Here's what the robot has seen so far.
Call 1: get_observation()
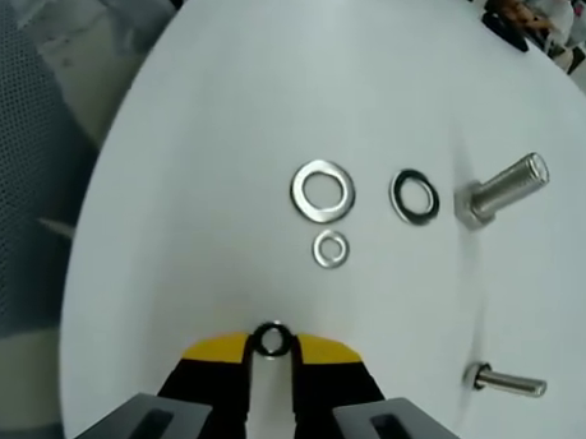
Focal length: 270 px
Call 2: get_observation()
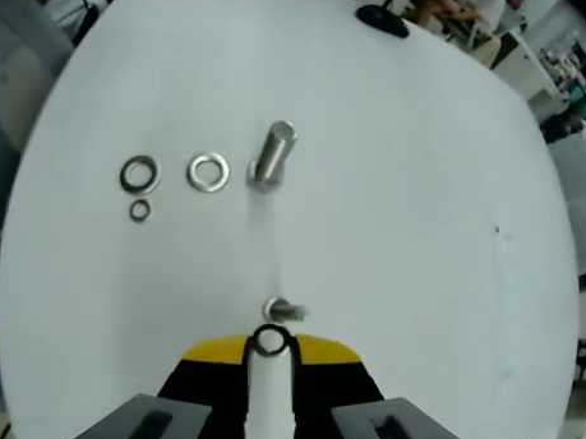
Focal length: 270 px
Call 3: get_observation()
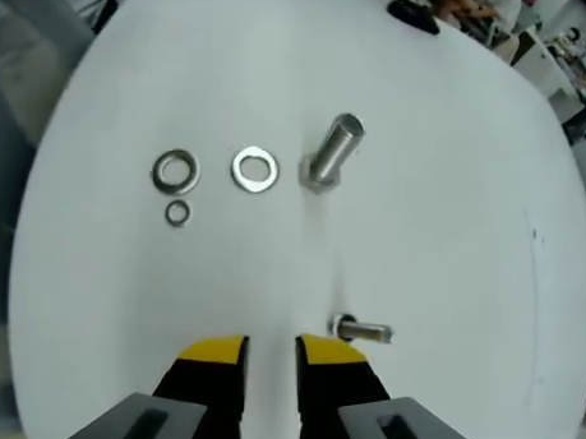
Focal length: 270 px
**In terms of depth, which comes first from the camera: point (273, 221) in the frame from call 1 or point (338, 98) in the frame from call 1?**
point (273, 221) in the frame from call 1

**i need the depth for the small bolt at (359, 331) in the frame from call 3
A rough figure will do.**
It's 13 cm away.

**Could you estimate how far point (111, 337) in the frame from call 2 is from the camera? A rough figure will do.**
The depth is 15 cm.

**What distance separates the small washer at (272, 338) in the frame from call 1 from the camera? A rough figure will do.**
12 cm from the camera.

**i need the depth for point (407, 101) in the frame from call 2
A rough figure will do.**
Point (407, 101) in the frame from call 2 sits about 32 cm away.

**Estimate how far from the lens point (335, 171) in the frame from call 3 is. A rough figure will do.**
Estimated at 18 cm.

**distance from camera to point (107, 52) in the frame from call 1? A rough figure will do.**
I'd say 16 cm.

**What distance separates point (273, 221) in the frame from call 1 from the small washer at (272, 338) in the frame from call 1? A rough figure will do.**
Around 6 cm, point to point.

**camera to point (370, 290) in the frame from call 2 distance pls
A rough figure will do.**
I'd estimate 22 cm.

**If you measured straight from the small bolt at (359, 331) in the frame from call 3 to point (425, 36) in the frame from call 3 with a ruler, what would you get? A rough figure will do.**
About 46 cm, straight-line.

